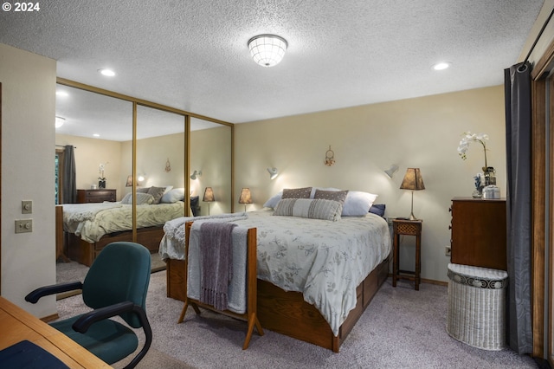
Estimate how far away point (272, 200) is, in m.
4.340
